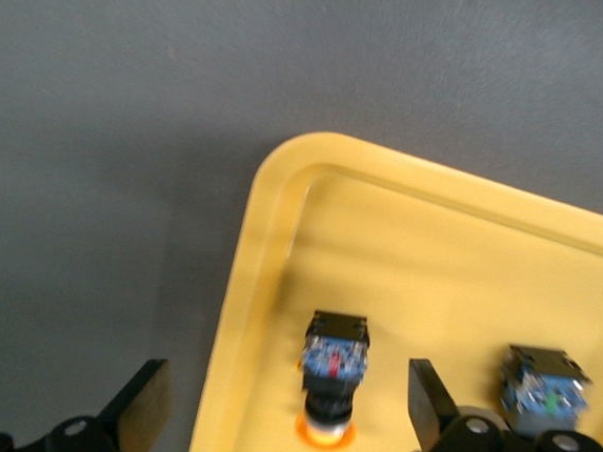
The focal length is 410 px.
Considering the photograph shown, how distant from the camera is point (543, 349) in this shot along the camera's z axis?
0.232 metres

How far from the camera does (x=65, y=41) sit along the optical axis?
22.2cm

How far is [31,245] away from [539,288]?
31.0cm

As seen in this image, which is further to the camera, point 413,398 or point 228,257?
point 228,257

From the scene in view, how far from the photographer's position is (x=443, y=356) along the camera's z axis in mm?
243

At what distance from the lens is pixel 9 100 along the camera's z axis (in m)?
0.236

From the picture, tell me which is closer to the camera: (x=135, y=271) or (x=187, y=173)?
(x=187, y=173)

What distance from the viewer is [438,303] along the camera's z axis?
23.4 cm

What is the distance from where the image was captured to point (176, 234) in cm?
24.5

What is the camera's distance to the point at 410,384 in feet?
0.467

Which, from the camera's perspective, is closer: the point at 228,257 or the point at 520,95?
the point at 520,95

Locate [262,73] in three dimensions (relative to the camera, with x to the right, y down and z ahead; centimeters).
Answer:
(-2.0, -7.9, 21.2)

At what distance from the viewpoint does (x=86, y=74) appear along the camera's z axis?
225mm

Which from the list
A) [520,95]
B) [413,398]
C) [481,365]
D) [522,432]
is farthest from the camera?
[481,365]

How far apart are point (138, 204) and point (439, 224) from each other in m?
0.174

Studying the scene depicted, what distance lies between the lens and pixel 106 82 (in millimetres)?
225

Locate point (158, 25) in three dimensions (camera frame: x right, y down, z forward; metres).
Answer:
(-0.074, -0.104, 0.213)

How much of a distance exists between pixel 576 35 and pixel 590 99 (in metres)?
0.031

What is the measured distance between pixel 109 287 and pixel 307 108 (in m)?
0.169

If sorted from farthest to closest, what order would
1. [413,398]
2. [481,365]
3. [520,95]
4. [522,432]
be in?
1. [481,365]
2. [522,432]
3. [520,95]
4. [413,398]

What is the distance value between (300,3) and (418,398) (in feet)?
0.605

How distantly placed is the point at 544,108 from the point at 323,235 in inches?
5.08

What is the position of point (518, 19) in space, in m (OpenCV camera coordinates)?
(0.102, -0.097, 0.190)
